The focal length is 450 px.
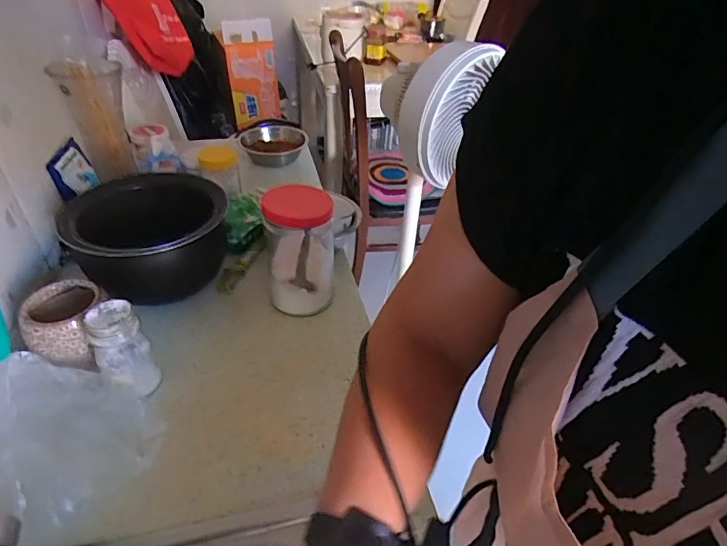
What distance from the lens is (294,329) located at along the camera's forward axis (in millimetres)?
671

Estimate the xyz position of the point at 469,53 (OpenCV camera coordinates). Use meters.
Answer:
(0.182, -0.378, 0.783)

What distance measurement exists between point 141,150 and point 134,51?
18.80 inches

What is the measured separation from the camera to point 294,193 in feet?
2.091

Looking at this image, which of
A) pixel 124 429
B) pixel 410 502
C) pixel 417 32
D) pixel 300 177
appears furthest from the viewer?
pixel 417 32

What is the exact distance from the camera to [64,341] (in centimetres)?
53.5

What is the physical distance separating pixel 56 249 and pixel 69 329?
262 millimetres

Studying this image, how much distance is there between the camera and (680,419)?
0.199 m

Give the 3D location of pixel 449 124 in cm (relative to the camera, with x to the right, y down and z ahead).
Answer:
(15.6, -27.0, 82.7)

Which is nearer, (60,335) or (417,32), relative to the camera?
(60,335)

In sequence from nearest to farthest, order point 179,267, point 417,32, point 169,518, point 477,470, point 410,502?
point 410,502, point 169,518, point 477,470, point 179,267, point 417,32

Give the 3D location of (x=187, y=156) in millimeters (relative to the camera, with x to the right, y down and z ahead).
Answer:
(-368, -244, 951)

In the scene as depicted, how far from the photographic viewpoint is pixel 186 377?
0.591m

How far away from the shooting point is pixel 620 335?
207 millimetres

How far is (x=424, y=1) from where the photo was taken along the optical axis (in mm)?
2339

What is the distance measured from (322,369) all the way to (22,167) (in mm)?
537

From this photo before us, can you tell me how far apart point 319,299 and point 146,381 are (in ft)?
0.844

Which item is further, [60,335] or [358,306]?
[358,306]

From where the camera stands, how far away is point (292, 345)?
2.140 feet

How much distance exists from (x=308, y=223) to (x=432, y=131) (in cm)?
35.6

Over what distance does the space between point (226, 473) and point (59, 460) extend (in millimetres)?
163

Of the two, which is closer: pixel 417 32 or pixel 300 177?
pixel 300 177

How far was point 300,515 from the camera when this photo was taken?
460mm
